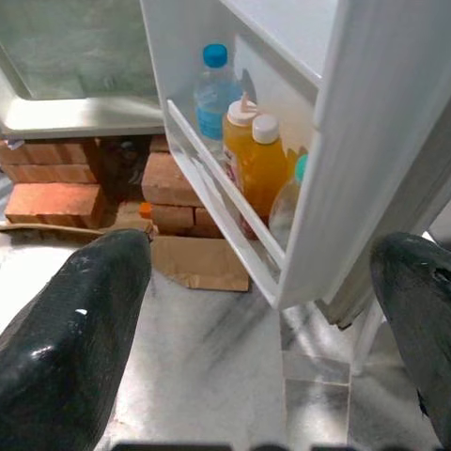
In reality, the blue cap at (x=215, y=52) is 0.028 m wide.
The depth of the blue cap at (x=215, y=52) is 0.445 m.
